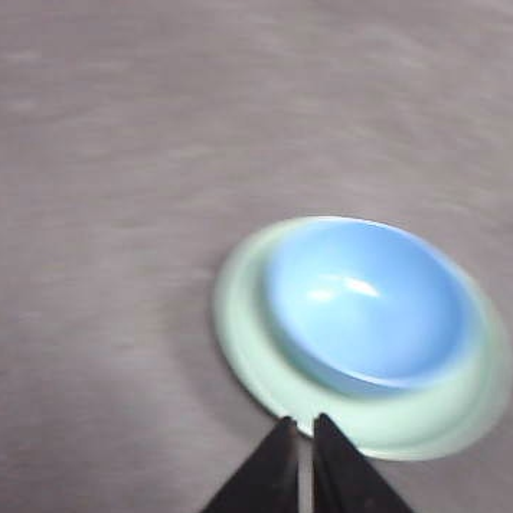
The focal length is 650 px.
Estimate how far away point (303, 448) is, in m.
0.407
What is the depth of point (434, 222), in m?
0.571
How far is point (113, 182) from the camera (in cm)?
52.0
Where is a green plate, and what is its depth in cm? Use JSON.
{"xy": [254, 350], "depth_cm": 44.4}
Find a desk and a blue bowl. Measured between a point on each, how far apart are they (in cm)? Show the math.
Desk: at (23, 218), depth: about 47.9 cm
Blue bowl: at (363, 304), depth: about 48.2 cm
Difference across the image: about 25.6 cm
Depth difference = 48.2 - 47.9 = 0.3 cm
Total distance = sqrt(difference across the image^2 + depth difference^2) = sqrt(25.6^2 + 0.3^2) = 25.6 cm
